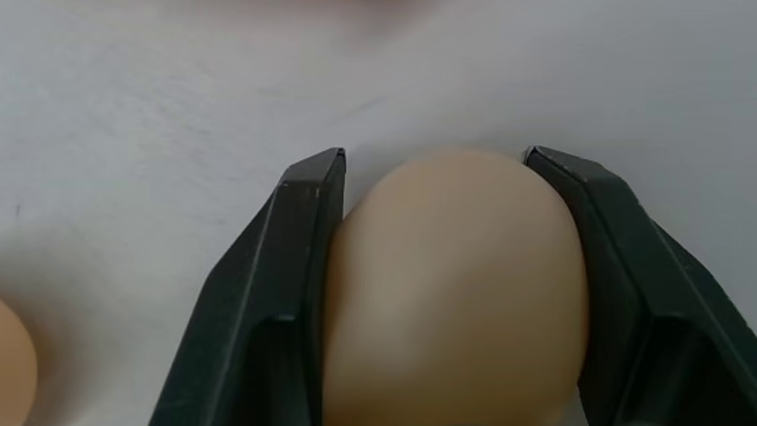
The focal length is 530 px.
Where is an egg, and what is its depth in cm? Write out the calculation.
Location: (457, 320)
Edge pixels: (326, 297), (586, 297)
Size in pixels = 586 - 326 = 260 px
Physical size ≈ 3.5 cm
Distance from the camera = focal length × physical size / size in pixels = 530 × 3.5 / 260 = 7.1 cm
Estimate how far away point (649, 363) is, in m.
0.064
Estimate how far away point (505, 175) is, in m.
0.079
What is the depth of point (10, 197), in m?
0.117
